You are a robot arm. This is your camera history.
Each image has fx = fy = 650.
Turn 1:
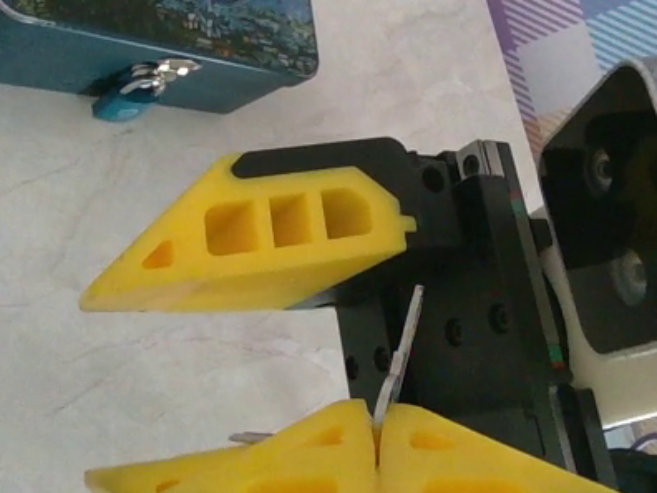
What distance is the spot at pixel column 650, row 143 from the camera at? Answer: Roughly 0.096 m
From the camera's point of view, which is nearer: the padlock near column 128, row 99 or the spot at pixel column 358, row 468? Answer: The spot at pixel column 358, row 468
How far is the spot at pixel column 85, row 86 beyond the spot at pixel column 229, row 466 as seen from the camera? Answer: Roughly 0.252 m
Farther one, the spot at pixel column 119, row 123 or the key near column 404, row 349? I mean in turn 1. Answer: The spot at pixel column 119, row 123
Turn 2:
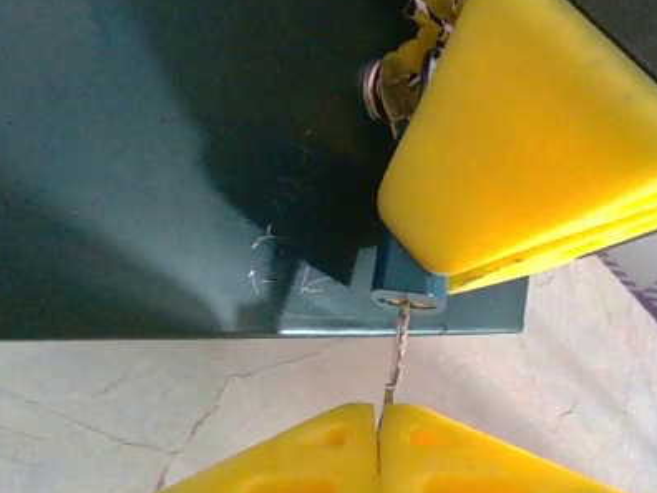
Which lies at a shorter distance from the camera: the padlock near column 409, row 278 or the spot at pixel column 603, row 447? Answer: The padlock near column 409, row 278
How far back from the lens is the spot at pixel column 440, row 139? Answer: Roughly 0.081 m
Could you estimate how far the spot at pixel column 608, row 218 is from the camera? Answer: Roughly 0.080 m
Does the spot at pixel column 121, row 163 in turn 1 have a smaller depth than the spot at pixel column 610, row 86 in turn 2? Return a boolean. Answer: False
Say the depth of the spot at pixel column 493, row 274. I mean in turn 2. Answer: Roughly 0.103 m
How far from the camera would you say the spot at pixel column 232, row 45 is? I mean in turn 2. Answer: Roughly 0.082 m
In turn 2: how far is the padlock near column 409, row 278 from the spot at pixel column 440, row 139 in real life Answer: Roughly 0.020 m
